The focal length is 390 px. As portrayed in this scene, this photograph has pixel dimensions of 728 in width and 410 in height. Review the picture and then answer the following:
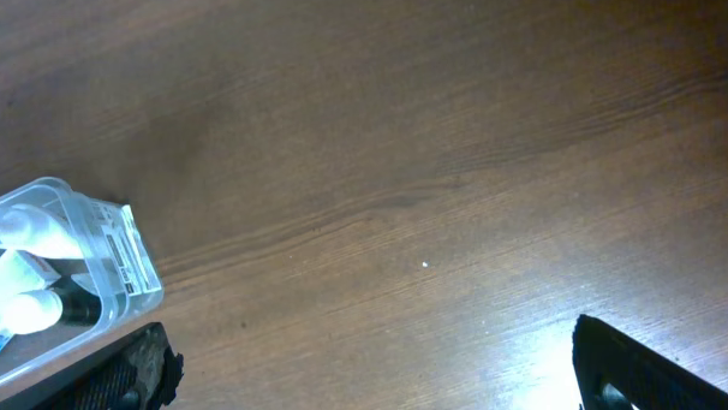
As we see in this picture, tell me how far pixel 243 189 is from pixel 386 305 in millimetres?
186

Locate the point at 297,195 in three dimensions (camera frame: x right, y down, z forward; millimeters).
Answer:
(-68, -10, 396)

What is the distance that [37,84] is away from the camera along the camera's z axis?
417mm

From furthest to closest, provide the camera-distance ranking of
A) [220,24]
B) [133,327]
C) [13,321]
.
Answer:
[220,24] > [133,327] > [13,321]

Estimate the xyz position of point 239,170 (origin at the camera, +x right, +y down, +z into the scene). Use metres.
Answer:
(-0.129, -0.036, 0.401)

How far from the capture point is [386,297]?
38.4cm

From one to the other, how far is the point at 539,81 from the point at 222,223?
357 millimetres

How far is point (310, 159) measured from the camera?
40.0cm

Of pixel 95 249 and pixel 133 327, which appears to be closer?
pixel 95 249

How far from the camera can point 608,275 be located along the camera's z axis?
38.1cm

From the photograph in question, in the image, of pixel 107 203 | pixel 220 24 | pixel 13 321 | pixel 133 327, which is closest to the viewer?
pixel 13 321

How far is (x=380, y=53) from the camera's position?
41.0cm

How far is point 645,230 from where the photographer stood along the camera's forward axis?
38.4cm

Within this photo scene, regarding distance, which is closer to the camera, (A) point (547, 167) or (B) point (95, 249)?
(B) point (95, 249)

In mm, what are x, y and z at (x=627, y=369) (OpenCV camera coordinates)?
(47, 30, 71)

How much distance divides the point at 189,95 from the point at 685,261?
0.53m

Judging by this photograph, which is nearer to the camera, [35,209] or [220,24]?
[35,209]

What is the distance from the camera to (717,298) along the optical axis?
14.80 inches

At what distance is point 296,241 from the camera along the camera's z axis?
1.285 feet

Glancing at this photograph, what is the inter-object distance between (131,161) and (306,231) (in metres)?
0.20

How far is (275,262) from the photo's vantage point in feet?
1.28

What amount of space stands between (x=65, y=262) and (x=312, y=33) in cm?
35.3

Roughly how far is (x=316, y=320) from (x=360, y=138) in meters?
0.19
